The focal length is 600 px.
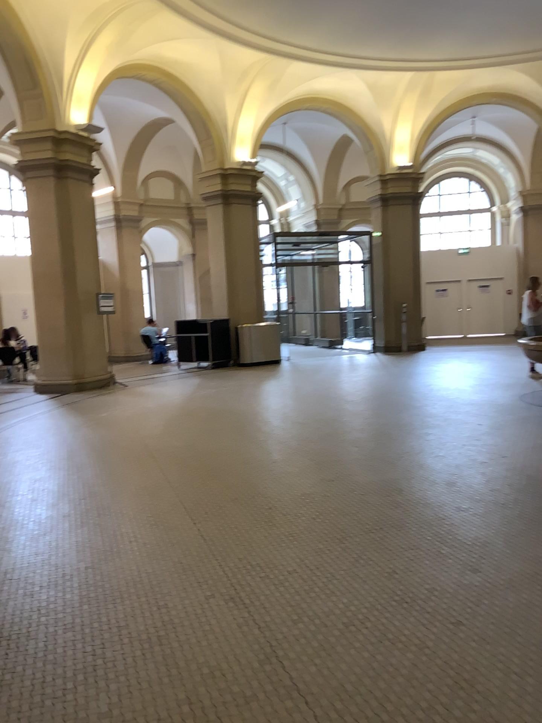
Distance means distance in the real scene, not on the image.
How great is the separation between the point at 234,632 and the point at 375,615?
640 mm

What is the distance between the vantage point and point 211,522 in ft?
13.0

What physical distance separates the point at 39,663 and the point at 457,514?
262cm

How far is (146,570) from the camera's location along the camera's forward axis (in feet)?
10.8

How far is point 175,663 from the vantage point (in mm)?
2424

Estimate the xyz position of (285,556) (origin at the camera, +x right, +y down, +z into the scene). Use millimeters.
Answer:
(73, 1111, 3393)

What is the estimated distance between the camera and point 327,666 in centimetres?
236

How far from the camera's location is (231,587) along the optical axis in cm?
305

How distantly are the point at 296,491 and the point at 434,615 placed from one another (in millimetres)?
1912

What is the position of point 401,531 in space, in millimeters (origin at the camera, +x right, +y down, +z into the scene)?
(789, 1052, 3688)

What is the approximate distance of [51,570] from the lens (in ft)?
11.0

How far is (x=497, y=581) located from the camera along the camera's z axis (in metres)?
2.99

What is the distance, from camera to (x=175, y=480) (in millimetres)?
4949

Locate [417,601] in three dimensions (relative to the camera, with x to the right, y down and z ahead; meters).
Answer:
(0.69, 1.14, 2.83)

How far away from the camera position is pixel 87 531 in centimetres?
393
